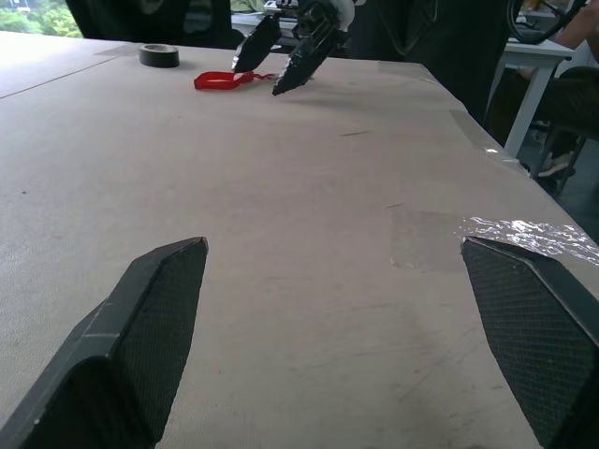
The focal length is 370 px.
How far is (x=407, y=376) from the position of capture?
11.4cm

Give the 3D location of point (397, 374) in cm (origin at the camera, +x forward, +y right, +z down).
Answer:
(11.5, 3.0, 4.7)

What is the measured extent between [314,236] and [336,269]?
2.4cm

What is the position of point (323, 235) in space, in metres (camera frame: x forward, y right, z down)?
(0.172, 0.011, 0.004)

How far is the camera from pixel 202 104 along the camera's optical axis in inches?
12.59

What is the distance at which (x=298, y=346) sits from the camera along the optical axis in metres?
0.120

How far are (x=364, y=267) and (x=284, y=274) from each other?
0.112ft

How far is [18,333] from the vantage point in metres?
0.115

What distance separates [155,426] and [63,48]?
1.963ft

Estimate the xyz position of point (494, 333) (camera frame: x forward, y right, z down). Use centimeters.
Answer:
(8.5, 4.5, 2.5)

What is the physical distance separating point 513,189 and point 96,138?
271 mm

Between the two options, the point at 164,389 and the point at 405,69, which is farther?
the point at 405,69

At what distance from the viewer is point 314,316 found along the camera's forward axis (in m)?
0.131

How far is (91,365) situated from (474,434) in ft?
0.321

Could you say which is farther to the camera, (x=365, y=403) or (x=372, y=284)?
(x=372, y=284)

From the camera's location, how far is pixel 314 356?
0.117 metres

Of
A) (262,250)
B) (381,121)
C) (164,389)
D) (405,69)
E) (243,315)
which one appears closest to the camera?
(164,389)

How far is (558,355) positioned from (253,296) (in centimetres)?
9.6

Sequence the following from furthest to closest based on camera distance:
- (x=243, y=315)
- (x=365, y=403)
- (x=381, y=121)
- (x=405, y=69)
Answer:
(x=405, y=69), (x=381, y=121), (x=243, y=315), (x=365, y=403)

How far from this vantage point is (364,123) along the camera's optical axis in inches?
12.03

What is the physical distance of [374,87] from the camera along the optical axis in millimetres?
407

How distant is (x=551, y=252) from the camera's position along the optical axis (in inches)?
6.95
